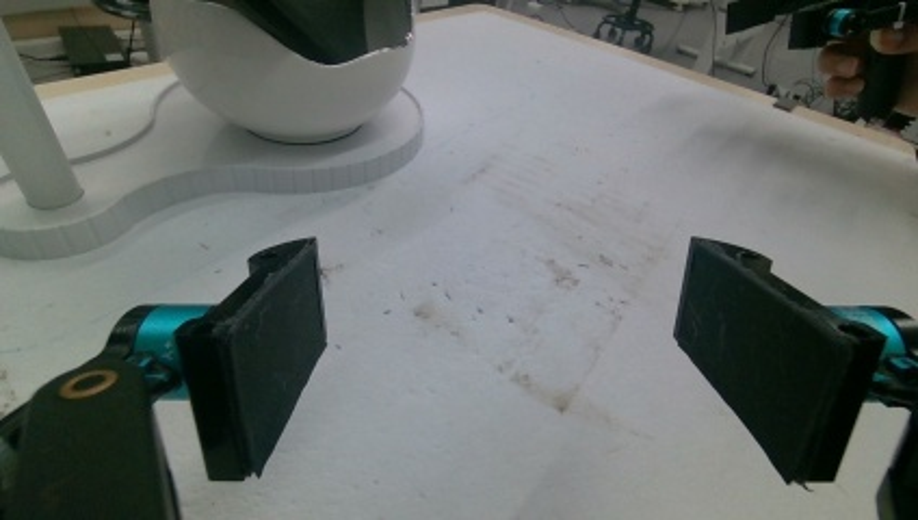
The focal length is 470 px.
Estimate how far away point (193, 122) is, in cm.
27.9
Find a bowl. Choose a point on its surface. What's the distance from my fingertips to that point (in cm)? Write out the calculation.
Where the fingertips would meet: pixel (499, 291), depth ≈ 11.4 cm
Bowl: pixel (302, 100), depth ≈ 23.4 cm
Ahead = object depth - fingertip depth = 23.4 - 11.4 = 12.0 cm
Right of the fingertips ≈ -8.8 cm
Down from the fingertips ≈ -8.7 cm
Distance = √(ahead² + right² + down²) = √(12.0² + (-8.8)² + (-8.7)²) = 17.2 cm
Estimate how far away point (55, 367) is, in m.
0.164
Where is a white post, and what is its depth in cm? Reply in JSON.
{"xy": [29, 146], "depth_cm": 19.2}
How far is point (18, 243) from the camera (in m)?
0.197
